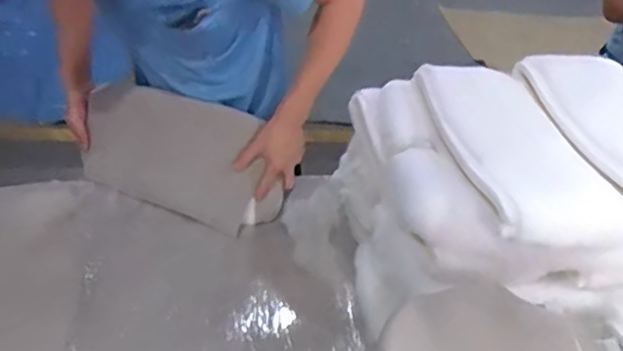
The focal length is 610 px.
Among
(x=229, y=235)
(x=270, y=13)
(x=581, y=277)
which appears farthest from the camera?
(x=229, y=235)

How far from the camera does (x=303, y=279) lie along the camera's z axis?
3.505ft

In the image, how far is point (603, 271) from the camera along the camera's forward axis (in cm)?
84.9

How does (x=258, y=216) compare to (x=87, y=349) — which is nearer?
(x=87, y=349)

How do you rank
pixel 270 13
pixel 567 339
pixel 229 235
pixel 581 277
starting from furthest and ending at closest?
1. pixel 229 235
2. pixel 270 13
3. pixel 581 277
4. pixel 567 339

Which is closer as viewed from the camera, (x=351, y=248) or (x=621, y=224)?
(x=621, y=224)

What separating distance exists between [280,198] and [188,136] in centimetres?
21.2

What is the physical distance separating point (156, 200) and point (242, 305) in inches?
12.64

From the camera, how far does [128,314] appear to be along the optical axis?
38.25 inches

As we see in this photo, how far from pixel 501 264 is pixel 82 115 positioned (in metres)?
0.84

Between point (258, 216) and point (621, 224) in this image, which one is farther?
point (258, 216)

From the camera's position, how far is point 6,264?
3.556 feet

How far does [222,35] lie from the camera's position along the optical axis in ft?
3.42

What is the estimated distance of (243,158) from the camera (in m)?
1.14

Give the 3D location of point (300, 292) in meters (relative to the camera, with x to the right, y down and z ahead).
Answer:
(-0.019, 0.202, 1.046)

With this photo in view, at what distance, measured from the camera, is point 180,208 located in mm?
1194

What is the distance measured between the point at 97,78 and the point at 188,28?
1.252 ft

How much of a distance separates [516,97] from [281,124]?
1.326 ft

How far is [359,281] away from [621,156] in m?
0.45

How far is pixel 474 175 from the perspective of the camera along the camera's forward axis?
828mm

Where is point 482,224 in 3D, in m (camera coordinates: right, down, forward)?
(0.231, 0.066, 0.815)

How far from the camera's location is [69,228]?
1.11 m

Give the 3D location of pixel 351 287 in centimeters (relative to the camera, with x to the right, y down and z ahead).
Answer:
(6.9, 19.5, 105.2)
